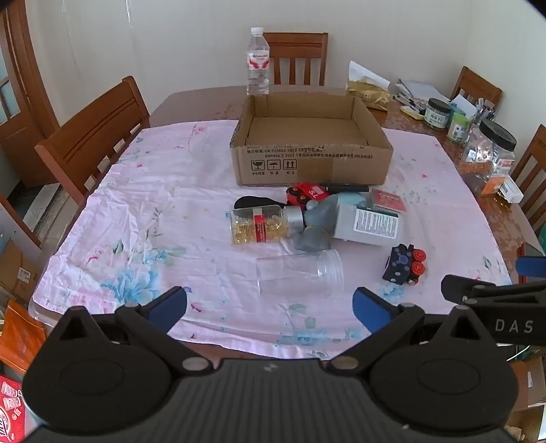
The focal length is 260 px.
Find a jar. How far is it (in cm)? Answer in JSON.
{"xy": [300, 273], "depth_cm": 30.1}
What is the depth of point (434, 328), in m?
0.078
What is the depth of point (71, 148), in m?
0.436
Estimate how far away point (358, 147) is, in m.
0.346
